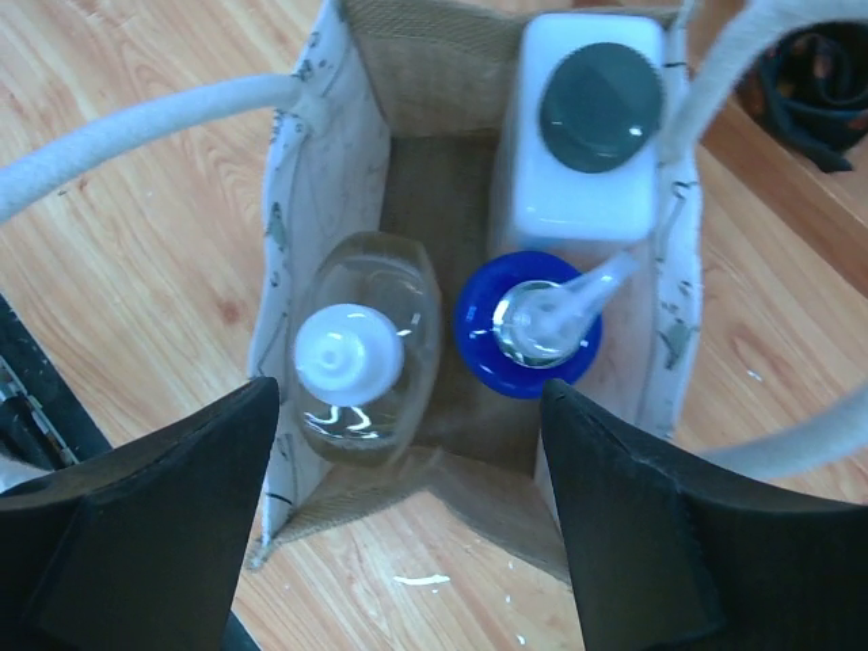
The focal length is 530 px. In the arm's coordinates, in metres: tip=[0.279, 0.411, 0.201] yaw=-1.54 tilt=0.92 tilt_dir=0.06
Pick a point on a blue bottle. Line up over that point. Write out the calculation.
Blue bottle: at (529, 322)
Going straight down, the gripper lands at: (414, 384)
Gap right in the image ≈ 0.035 m
Gap up in the image ≈ 0.020 m
Image right, in the arm's axes = (cos(yaw), sin(yaw)) = (cos(-1.54), sin(-1.54)) = (0.031, -1.000)
Image up, in the arm's axes = (-sin(yaw), cos(yaw)) = (1.000, 0.031)
Move = gap right × image right + gap up × image up = 0.035 × (0.031, -1.000) + 0.020 × (1.000, 0.031) = (0.021, -0.034) m
Target = tip + move = (0.279, 0.411) + (0.021, -0.034) = (0.300, 0.377) m
Length of the move = √(0.021² + (-0.034)²) = 0.040 m
Already lined up (within 0.02 m)? 0.040 ≥ 0.02, so no
